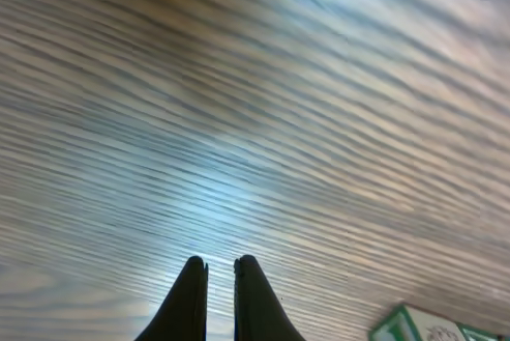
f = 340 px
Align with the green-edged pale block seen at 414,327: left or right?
right
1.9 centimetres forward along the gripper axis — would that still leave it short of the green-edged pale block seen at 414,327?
yes
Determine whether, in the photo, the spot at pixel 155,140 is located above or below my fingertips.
above
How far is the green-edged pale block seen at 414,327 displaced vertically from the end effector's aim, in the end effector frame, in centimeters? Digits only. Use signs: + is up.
-7.1
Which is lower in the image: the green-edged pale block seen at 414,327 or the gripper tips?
the green-edged pale block seen at 414,327
